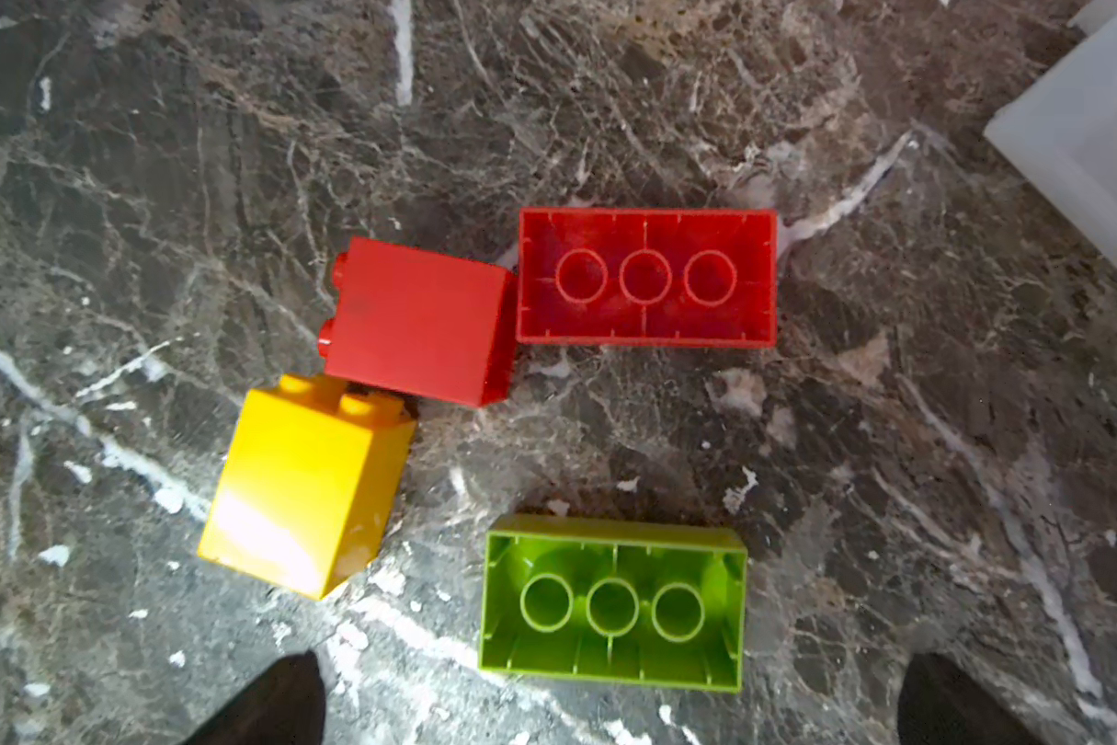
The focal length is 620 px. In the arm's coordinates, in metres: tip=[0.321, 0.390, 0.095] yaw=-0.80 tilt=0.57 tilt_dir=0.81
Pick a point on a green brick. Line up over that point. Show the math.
Green brick: at (609, 600)
Where the gripper would land: (615, 577)
Error right in the image ~ -0.001 m
Error up in the image ~ -0.006 m
Image right, in the arm's axes = (cos(yaw), sin(yaw)) = (cos(-0.80), sin(-0.80)) = (0.697, -0.717)
Image up, in the arm's axes = (-sin(yaw), cos(yaw)) = (0.717, 0.697)
Move = error right * image right + error up * image up = -0.001 * (0.697, -0.717) + (-0.006) * (0.717, 0.697) = (-0.005, -0.003) m
Goal = tip + move = (0.321, 0.390) + (-0.005, -0.003) = (0.316, 0.387) m
Length of the move = sqrt((-0.005)**2 + (-0.003)**2) = 0.006 m
Lined up before moving (within 0.02 m)? 0.006 < 0.02, so yes
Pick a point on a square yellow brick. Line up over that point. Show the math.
Square yellow brick: at (322, 442)
Where the gripper would land: (615, 577)
Error right in the image ~ -0.068 m
Error up in the image ~ 0.031 m
Image right, in the arm's axes = (cos(yaw), sin(yaw)) = (cos(-0.80), sin(-0.80)) = (0.697, -0.717)
Image up, in the arm's axes = (-sin(yaw), cos(yaw)) = (0.717, 0.697)
Move = error right * image right + error up * image up = -0.068 * (0.697, -0.717) + 0.031 * (0.717, 0.697) = (-0.025, 0.070) m
Goal = tip + move = (0.321, 0.390) + (-0.025, 0.070) = (0.296, 0.460) m
Length of the move = sqrt((-0.025)**2 + 0.070**2) = 0.074 m
Lined up before moving (within 0.02 m)? 0.074 >= 0.02, so no
